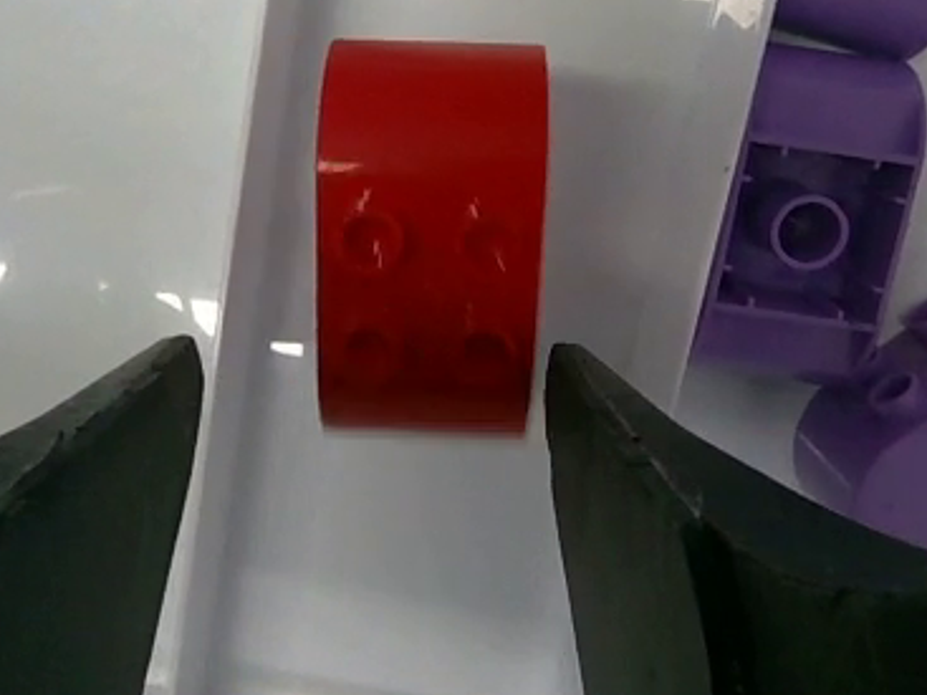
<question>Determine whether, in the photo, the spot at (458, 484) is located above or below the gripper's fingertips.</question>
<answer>below</answer>
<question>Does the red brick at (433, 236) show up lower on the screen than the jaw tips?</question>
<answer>no</answer>
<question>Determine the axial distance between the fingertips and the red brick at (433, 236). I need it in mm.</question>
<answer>10 millimetres</answer>
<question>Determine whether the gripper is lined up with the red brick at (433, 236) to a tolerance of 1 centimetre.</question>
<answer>no</answer>
